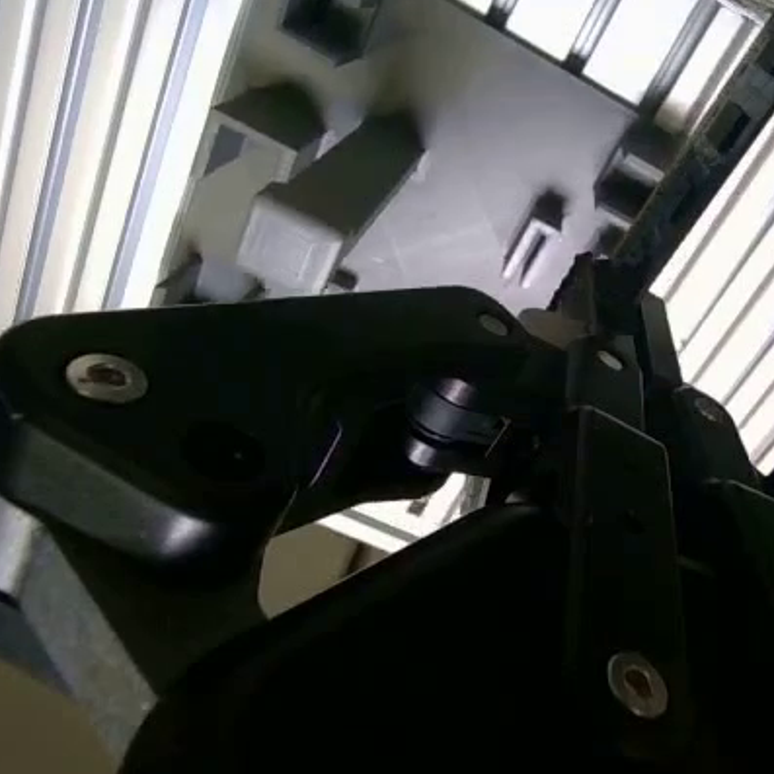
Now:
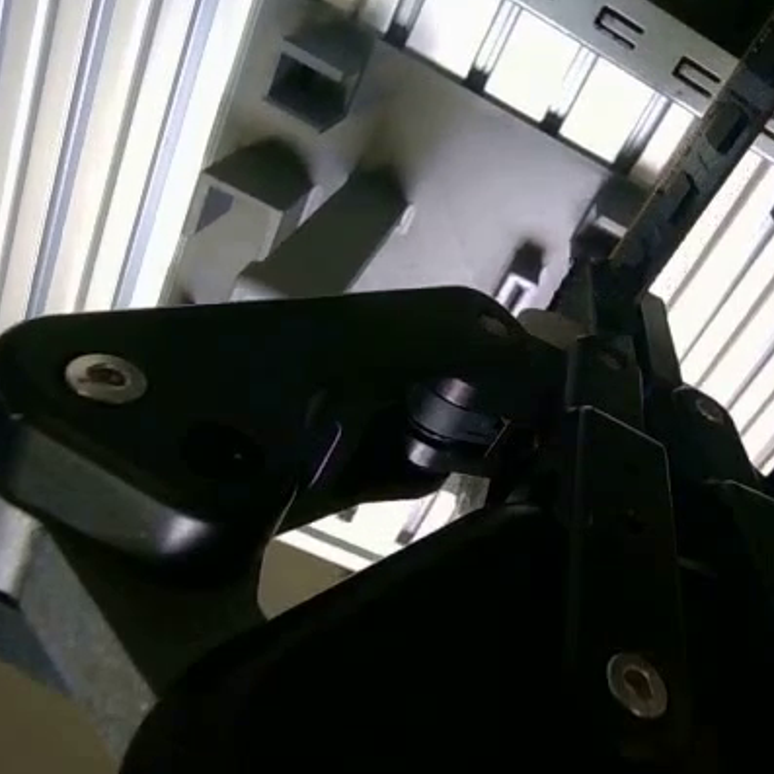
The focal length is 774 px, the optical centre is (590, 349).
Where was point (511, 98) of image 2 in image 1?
[533, 36]
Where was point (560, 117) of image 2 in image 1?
[584, 57]
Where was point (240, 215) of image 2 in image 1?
[253, 154]
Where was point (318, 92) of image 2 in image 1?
[334, 23]
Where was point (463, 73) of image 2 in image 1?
[483, 9]
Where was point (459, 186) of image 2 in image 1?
[478, 129]
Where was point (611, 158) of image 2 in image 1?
[636, 100]
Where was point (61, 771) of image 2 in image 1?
[54, 771]
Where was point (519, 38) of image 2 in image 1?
out of view
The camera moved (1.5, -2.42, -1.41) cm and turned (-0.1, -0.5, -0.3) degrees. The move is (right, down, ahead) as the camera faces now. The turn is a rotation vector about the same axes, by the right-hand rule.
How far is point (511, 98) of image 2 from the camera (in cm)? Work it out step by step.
In image 1: (533, 36)
Lens distortion: small
Corrected for the turn = (533, 36) rotated by (0.1, 0.5, 0.3) degrees = (541, 34)
Shift in y = 34 - 98 = -64 px
Pixels from centre = 34 - 349 = -315 px
Depth = (focal length * move down - pixels from centre * move ahead) / shift = (774 * (-2.42) - (-315) * (-1.41)) / (-64) = (-1873.08 - 444.15) / (-64) = -2317.23 / (-64) = 36.2 cm
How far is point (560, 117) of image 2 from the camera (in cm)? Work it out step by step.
In image 1: (584, 57)
Lens distortion: small
Corrected for the turn = (584, 57) rotated by (0.1, 0.5, 0.3) degrees = (592, 55)
Shift in y = 55 - 117 = -62 px
Pixels from centre = 55 - 349 = -294 px
Depth = (focal length * move down - pixels from centre * move ahead) / shift = (774 * (-2.42) - (-294) * (-1.41)) / (-62) = (-1873.08 - 414.54) / (-62) = -2287.62 / (-62) = 36.9 cm
